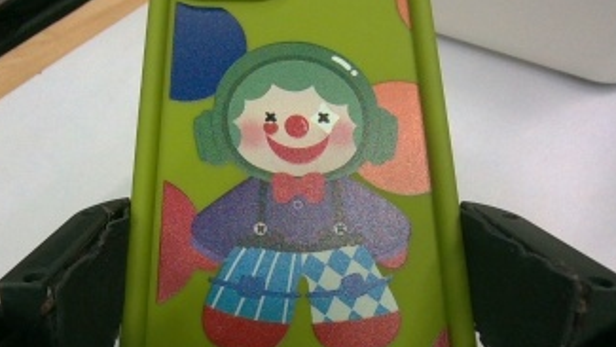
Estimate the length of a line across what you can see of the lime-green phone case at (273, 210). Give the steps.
Actual size ≈ 6.9 cm
Edge pixels: (131, 210), (457, 210)
Apparent size = 457 - 131 = 326 px
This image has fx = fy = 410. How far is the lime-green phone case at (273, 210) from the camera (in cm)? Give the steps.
Distance from the camera = focal length · actual size / apparent size = 410 · 6.9 / 326 = 8.7 cm
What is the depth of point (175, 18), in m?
0.100
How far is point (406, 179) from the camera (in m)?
0.089
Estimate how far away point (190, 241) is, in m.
0.086
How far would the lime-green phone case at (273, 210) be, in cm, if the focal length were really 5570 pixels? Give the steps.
Distance from the camera = focal length · actual size / apparent size = 5570 · 6.9 / 326 = 117.9 cm
